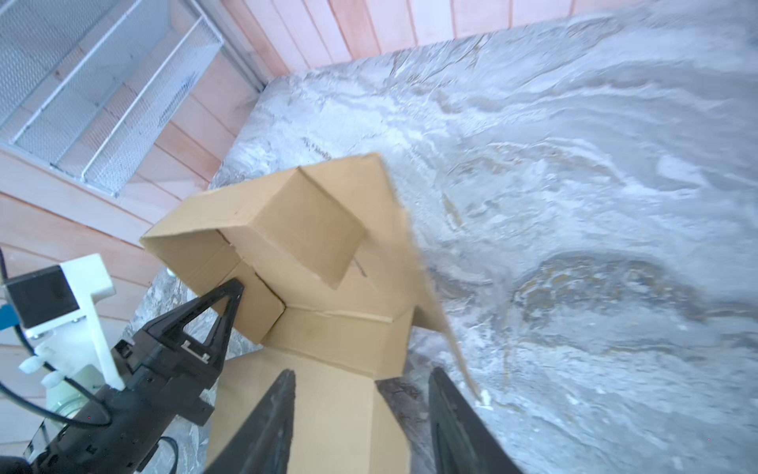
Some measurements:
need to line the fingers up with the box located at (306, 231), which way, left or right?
Left.
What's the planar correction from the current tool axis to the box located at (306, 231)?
1.2 in left, 1.1 in up.
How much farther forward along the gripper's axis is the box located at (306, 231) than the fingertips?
Approx. 2.4 in.
